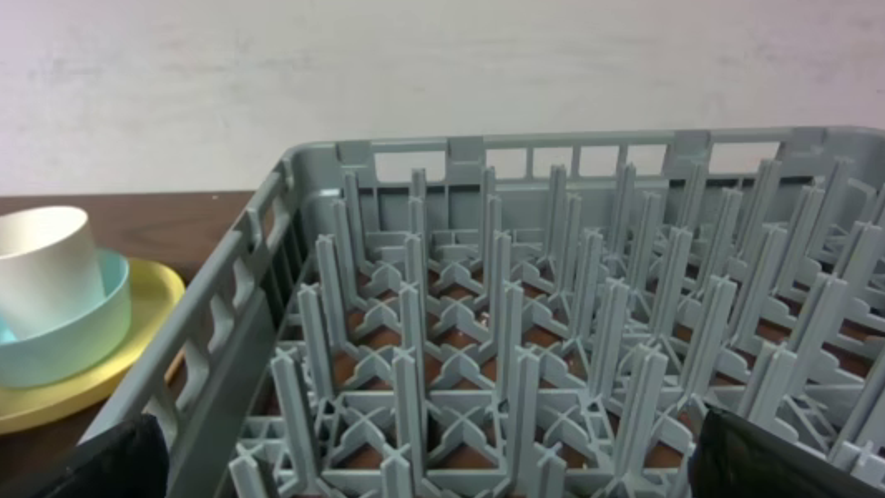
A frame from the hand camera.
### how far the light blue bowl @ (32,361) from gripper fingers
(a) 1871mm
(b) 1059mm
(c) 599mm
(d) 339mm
(d) 339mm

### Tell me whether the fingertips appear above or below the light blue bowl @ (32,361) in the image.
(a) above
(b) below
(b) below

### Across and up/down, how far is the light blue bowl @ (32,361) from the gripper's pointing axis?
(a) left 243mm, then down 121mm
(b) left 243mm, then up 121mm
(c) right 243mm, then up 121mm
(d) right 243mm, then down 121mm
(a) left 243mm, then down 121mm

